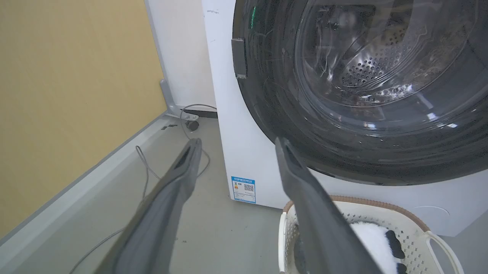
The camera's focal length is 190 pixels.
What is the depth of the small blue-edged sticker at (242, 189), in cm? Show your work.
True span ≈ 7.1 cm
Edge pixels: (232, 190), (255, 189)
Span in the image = √((255 − 232)² + (190 − 189)²) = 23 px
Distance from the camera = focal length × true span / span in the image = 190 × 7.1 / 23 = 58.7 cm
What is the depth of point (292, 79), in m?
0.331
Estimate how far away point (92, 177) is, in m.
0.708
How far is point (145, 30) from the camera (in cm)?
82.8
